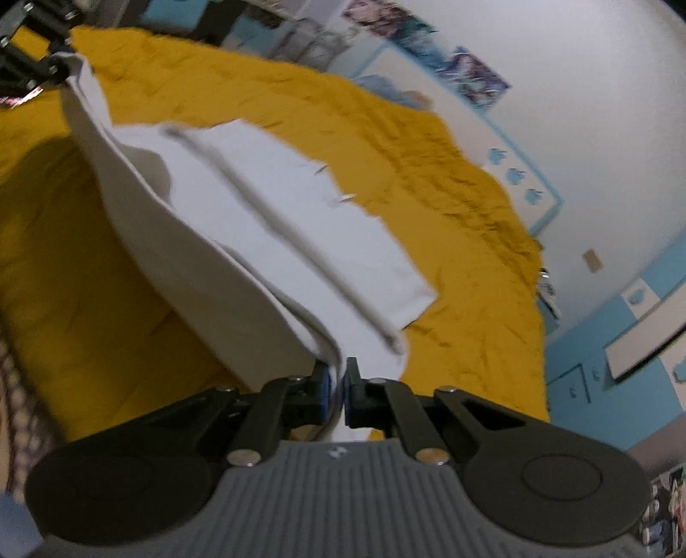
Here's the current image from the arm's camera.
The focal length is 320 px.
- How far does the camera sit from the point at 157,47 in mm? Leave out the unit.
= 552
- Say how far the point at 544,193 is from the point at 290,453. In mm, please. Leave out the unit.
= 2103
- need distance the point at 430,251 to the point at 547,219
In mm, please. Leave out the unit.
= 1507
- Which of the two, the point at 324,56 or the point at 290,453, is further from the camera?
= point at 324,56
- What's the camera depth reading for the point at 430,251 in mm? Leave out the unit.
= 705
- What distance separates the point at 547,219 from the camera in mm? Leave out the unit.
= 1671
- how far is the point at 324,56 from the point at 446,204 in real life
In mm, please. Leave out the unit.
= 1445
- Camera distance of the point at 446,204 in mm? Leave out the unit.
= 1067
